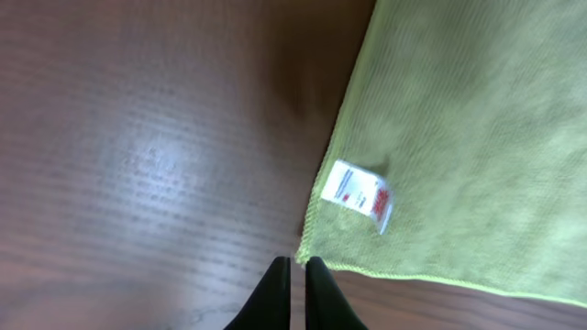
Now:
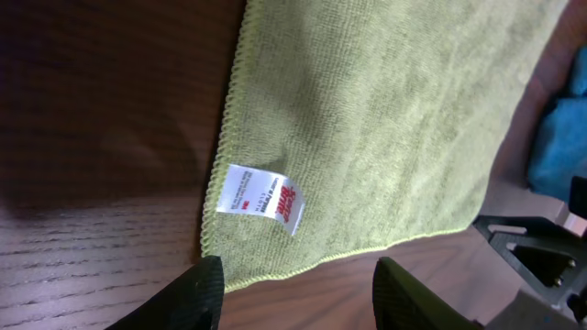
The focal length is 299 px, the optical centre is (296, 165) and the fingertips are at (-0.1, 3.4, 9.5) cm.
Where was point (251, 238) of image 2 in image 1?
[348, 229]
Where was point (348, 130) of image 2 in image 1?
[454, 150]
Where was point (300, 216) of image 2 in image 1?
[388, 218]
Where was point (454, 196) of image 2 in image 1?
out of view
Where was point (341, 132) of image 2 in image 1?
[446, 151]
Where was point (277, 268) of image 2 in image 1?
[367, 264]
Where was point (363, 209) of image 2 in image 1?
[475, 239]
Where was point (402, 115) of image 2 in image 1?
[536, 146]
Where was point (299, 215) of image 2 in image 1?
[387, 216]
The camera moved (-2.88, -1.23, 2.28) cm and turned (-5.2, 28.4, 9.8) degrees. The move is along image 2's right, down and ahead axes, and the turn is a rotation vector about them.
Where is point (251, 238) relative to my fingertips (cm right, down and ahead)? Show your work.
Same point in image 1: (348, 229)
Lens distortion: small
Corrected for the turn = (348, 229) rotated by (5.2, -28.4, -9.8) degrees = (205, 205)
Disparity in x = 205 - 251 = -46 px
Pixels from centre = 205 - 296 = -91 px
Depth = (focal length * move right - pixels from centre * move ahead) / disparity = (299 * (-2.88) - (-91) * 2.28) / (-46) = (-861.12 - (-207.48)) / (-46) = -653.64 / (-46) = 14.2 cm
Right of the camera = (x - centre x) * depth / focal length = (251 - 296) * 14.2 / 299 = -2.1 cm
Down from the camera = (y - centre y) * depth / focal length = (238 - 165) * 14.2 / 299 = 3.5 cm
Offset = (right, down, depth) - fingertips = (-2.1, 3.5, 14.2) - (-0.1, 3.4, 9.5) = (-2.0, 0.1, 4.7) cm
Would closing now pinch that exact spot? no
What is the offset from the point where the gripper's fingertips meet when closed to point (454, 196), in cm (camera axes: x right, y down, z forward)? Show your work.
Same point in image 1: out of view, so can't triangulate
Depth ~ 27.6 cm
Right of the camera = (x - centre x) * depth / focal length = (454 - 296) * 27.6 / 299 = 14.6 cm
Down from the camera = (y - centre y) * depth / focal length = (196 - 165) * 27.6 / 299 = 2.9 cm
Offset = (right, down, depth) - fingertips = (14.6, 2.9, 27.6) - (-0.1, 3.4, 9.5) = (14.7, -0.5, 18.1) cm
Would closing now pinch that exact spot? no
